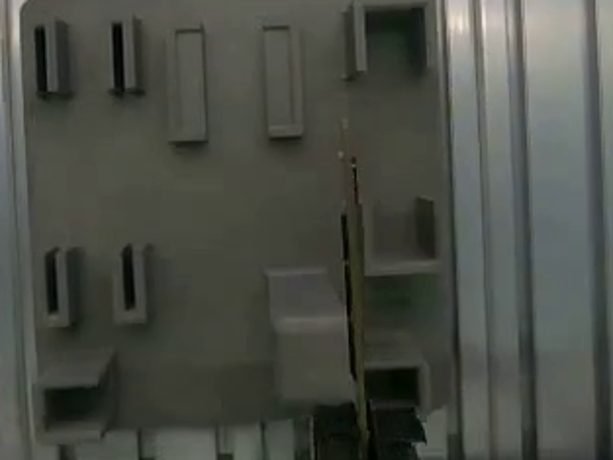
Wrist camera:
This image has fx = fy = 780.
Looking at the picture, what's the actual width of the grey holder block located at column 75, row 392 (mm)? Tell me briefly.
The width of the grey holder block located at column 75, row 392 is 37 millimetres.
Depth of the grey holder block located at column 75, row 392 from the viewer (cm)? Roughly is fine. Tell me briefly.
The grey holder block located at column 75, row 392 sits 36 centimetres from the camera.
